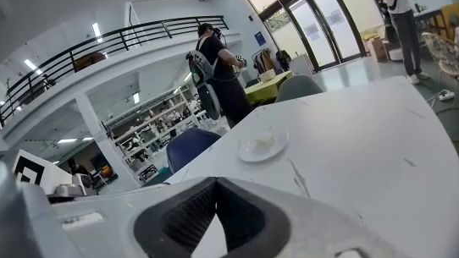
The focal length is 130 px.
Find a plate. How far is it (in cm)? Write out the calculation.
Position in the image: (263, 146)
Endpoints: (239, 157), (288, 135)
Apparent size = sqrt((288 - 239)**2 + (157 - 135)**2) = 54 px
True size ~ 14.8 cm
Depth = focal length * true size / apparent size = 130 * 14.8 / 54 = 35.6 cm
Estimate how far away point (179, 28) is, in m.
3.29
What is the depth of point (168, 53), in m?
2.82
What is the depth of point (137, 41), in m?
2.73
